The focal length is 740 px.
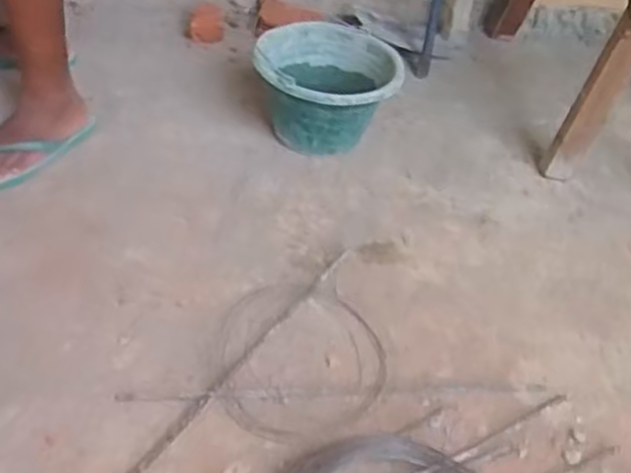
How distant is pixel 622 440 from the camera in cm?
93.7

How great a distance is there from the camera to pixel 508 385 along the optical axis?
3.243ft

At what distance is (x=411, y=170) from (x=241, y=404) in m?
0.57

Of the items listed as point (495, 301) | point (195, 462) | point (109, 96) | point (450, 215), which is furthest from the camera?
point (109, 96)

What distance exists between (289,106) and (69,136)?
14.71 inches

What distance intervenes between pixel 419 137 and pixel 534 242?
31.6 cm

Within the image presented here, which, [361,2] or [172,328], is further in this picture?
[361,2]

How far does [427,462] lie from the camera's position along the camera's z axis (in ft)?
2.90

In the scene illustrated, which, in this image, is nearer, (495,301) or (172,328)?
(172,328)

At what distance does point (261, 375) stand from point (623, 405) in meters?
0.48

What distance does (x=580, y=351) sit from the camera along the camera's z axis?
1.04 m

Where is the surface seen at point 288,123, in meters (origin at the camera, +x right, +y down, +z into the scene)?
(-0.048, -0.199, 1.288)

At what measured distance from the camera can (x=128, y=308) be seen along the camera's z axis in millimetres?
1018

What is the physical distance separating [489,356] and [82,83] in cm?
89.5

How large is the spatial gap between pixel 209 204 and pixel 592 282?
2.012ft

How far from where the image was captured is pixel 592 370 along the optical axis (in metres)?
1.02

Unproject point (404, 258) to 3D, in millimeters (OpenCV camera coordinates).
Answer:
(138, 33, 1142)

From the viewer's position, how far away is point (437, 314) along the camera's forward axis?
105.9 centimetres

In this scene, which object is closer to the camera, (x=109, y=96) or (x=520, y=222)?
(x=520, y=222)

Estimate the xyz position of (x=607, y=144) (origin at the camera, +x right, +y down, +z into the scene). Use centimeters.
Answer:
(57.0, -18.0, 143.6)

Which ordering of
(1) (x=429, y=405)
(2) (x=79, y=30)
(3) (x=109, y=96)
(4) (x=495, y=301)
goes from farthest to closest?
(2) (x=79, y=30)
(3) (x=109, y=96)
(4) (x=495, y=301)
(1) (x=429, y=405)

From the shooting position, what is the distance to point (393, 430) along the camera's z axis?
36.24 inches

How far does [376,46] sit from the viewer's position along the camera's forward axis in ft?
4.36
